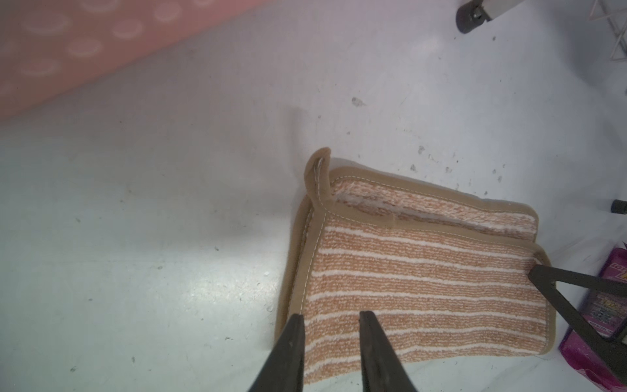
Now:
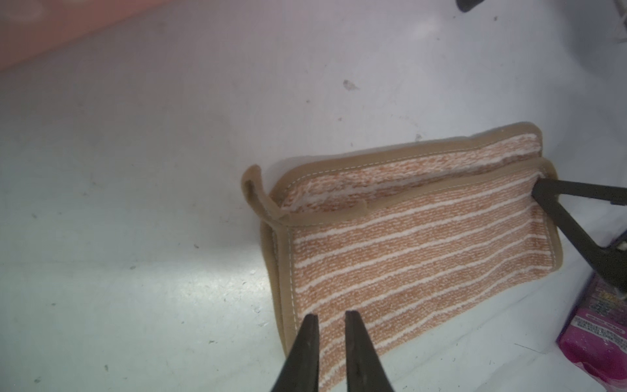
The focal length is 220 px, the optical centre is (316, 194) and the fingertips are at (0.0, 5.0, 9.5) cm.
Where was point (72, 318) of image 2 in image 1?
[106, 313]
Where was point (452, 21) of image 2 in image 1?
[453, 42]
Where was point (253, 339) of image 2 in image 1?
[265, 336]
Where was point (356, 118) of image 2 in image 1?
[363, 131]
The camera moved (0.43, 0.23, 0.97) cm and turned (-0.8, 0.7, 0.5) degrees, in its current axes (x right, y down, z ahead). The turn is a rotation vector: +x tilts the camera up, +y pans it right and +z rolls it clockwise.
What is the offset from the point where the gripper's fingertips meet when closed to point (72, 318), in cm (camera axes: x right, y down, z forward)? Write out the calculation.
Same point in image 1: (106, 313)
Lens distortion: small
With the camera's turn undone = (106, 313) rotated by (0.8, -0.7, -0.5) degrees = (103, 312)
Parallax in x = 103 − 72 = 31 px
Pixels from centre = 103 − 316 = -213 px
Depth = (focal length × move right − pixels from centre × move ahead) ÷ parallax = (220 × 0.43 − (-213) × 0.97) ÷ 31 = (94.6 − (-206.61)) ÷ 31 = 301.21 ÷ 31 = 9.7 cm
Right of the camera ≈ -10.9 cm
Down from the camera ≈ 5.2 cm
Offset = (right, down, depth) − fingertips = (-10.9, 5.2, 9.7) − (0.0, 5.0, 9.5) = (-10.9, 0.2, 0.2) cm
Between the fingers? no
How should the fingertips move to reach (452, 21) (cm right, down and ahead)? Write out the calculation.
Same point in image 1: (453, 42)
Lens distortion: small
With the camera's turn undone = (453, 42) rotated by (0.8, -0.7, -0.5) degrees = (449, 37)
Parallax in y = 37 − 21 = 16 px
Pixels from centre = 37 − 194 = -157 px
Depth = (focal length × move down − pixels from centre × move ahead) ÷ parallax = (220 × 0.23 − (-157) × 0.97) ÷ 16 = (50.6 − (-152.29)) ÷ 16 = 202.89 ÷ 16 = 12.7 cm
Right of the camera ≈ 7.9 cm
Down from the camera ≈ -9.4 cm
Offset = (right, down, depth) − fingertips = (7.9, -9.4, 12.7) − (0.0, 5.0, 9.5) = (7.9, -14.4, 3.2) cm
Between the fingers? no
